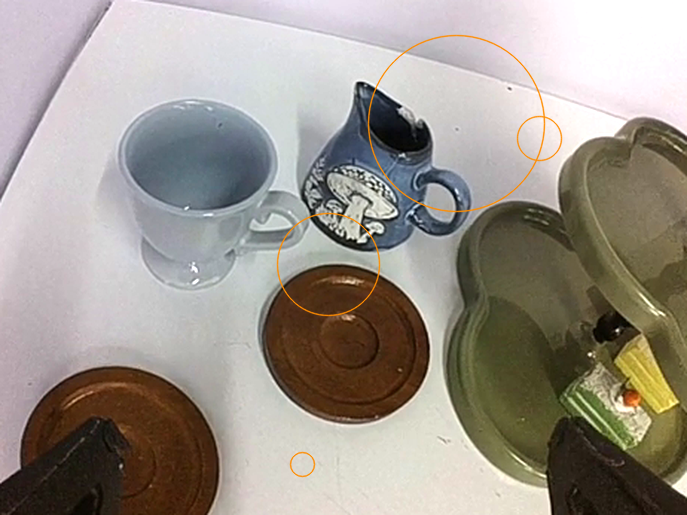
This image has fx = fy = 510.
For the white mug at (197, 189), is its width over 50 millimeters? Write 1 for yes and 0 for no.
1

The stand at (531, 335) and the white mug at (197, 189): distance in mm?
~269 millimeters

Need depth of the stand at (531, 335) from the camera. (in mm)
~362 millimeters

